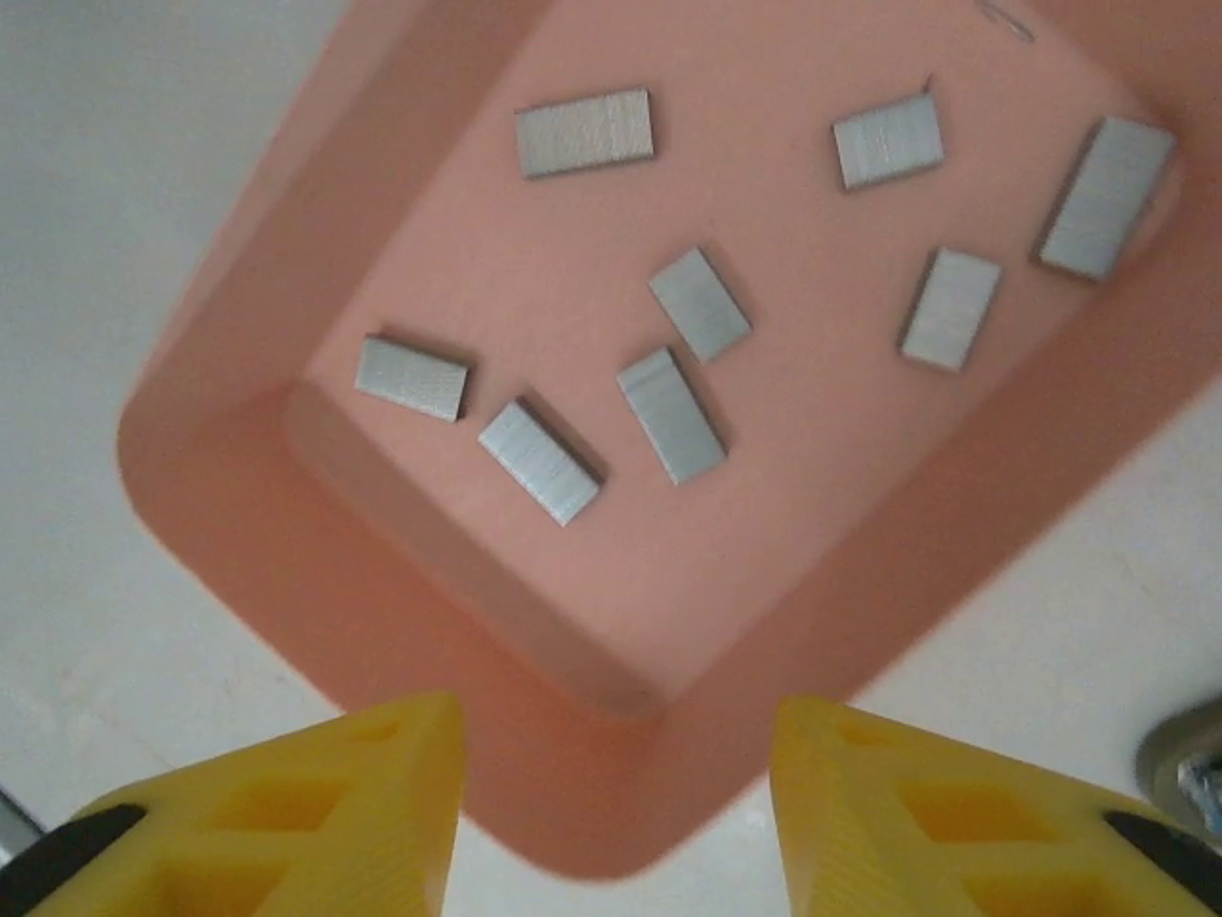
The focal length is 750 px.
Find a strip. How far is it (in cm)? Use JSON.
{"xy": [655, 390], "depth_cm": 15.6}
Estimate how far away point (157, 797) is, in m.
0.065
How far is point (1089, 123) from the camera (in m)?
0.133
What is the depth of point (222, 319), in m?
0.139
